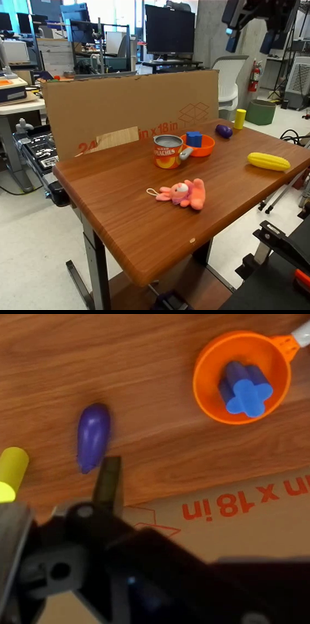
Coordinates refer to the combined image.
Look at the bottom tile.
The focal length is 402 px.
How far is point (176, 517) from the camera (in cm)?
46.4
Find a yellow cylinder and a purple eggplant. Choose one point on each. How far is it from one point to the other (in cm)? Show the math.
Yellow cylinder: pixel (8, 472), depth ≈ 42.3 cm
Purple eggplant: pixel (94, 435), depth ≈ 41.2 cm
Gap across the image ≈ 10.0 cm
Depth gap = 42.3 − 41.2 = 1.1 cm
Total distance = √(gap across the image² + depth gap²) = √(10.0² + 1.1²) = 10.1 cm
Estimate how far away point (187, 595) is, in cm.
7.5
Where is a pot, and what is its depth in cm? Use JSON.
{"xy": [206, 378], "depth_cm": 40.8}
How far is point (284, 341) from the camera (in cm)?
37.6
